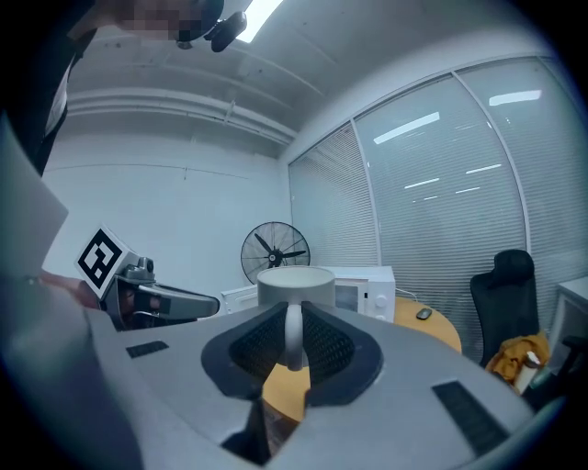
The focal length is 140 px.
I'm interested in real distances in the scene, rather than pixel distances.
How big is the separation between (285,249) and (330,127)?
4.982ft

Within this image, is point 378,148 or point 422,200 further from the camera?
point 378,148

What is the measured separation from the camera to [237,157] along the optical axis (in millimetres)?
1771

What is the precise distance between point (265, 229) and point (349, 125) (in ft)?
4.758

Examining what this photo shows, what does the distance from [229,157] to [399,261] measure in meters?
2.274

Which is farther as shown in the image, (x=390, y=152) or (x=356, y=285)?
(x=390, y=152)

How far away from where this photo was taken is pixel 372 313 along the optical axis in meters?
0.434

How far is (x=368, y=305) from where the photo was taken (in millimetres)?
449

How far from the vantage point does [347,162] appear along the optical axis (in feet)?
4.034

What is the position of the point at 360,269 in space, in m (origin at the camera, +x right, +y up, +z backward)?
(0.348, -0.190, -0.687)

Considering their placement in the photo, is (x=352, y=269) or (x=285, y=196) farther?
(x=285, y=196)

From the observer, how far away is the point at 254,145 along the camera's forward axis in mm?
1957

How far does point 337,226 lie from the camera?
1.331 metres

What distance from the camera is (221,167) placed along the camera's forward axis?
1.625 m

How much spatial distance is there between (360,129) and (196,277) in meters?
2.296

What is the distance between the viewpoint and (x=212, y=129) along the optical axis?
5.136 ft

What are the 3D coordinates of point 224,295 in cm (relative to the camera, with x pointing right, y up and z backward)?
(-23.0, -20.1, -40.4)

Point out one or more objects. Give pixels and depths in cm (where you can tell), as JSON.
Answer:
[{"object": "microwave", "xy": [363, 289], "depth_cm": 49.2}, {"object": "cup", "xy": [294, 285]}]
